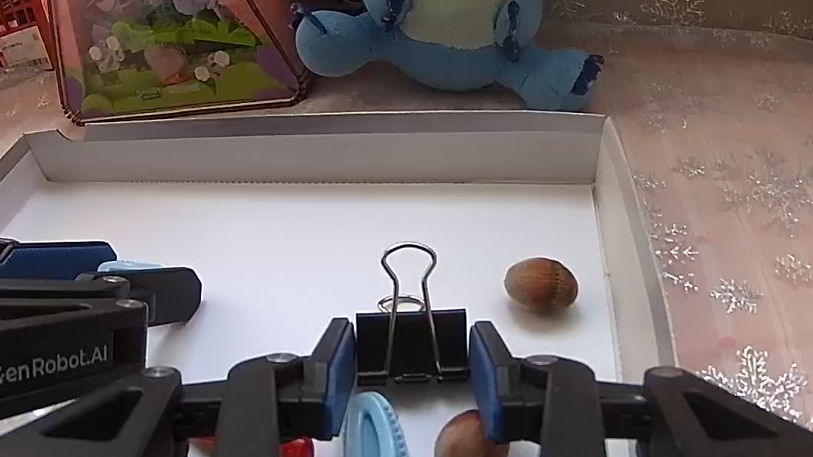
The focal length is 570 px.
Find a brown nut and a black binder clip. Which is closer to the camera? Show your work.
Brown nut: at (538, 284), depth ≈ 17.4 cm
Black binder clip: at (406, 342), depth ≈ 14.4 cm
Comparison: 14.4 < 17.4
Closer to the camera: black binder clip
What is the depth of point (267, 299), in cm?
19.8
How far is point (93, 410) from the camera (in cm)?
7.3
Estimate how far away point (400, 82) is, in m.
0.32
